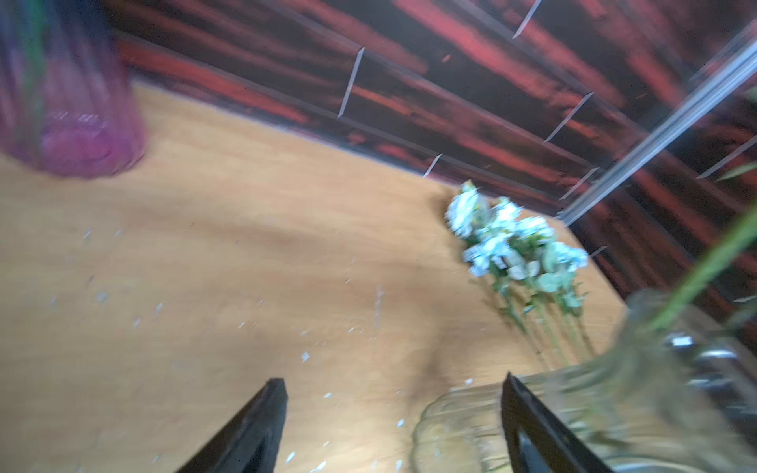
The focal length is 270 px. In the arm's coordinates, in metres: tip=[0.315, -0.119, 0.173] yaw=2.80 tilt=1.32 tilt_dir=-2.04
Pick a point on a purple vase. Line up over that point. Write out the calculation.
Purple vase: at (72, 129)
Where the gripper would land: (291, 468)
Error right in the image ≈ -0.254 m
Error up in the image ≈ 0.198 m
Image right, in the arm's axes = (cos(yaw), sin(yaw)) = (cos(2.80), sin(2.80)) = (-0.942, 0.335)
Image up, in the arm's axes = (-sin(yaw), cos(yaw)) = (-0.335, -0.942)
Move = error right × image right + error up × image up = -0.254 × (-0.942, 0.335) + 0.198 × (-0.335, -0.942) = (0.173, -0.272) m
Goal = tip + move = (0.315, -0.119) + (0.173, -0.272) = (0.488, -0.391) m
Length of the move = √(0.173² + (-0.272)²) = 0.322 m
Lined up to begin with (within 0.02 m)? 0.322 ≥ 0.02, so no
